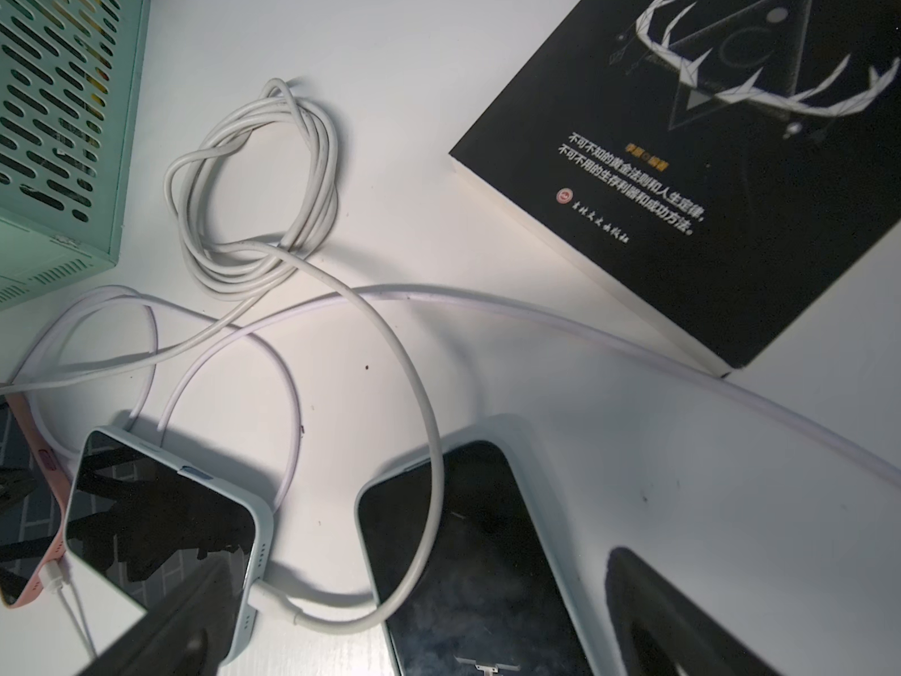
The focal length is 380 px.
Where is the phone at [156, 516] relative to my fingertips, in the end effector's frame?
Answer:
left by 138 mm, down by 80 mm, forward by 83 mm
